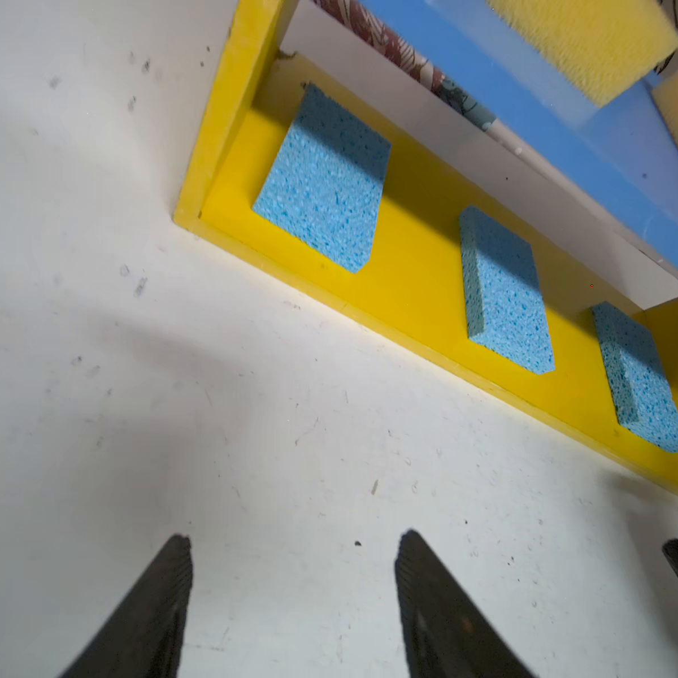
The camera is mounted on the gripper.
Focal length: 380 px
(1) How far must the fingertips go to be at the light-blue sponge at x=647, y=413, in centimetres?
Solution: approx. 38.4 centimetres
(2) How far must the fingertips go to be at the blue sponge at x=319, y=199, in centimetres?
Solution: approx. 18.7 centimetres
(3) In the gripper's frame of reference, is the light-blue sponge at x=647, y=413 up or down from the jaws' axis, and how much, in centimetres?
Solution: down 11.9 centimetres
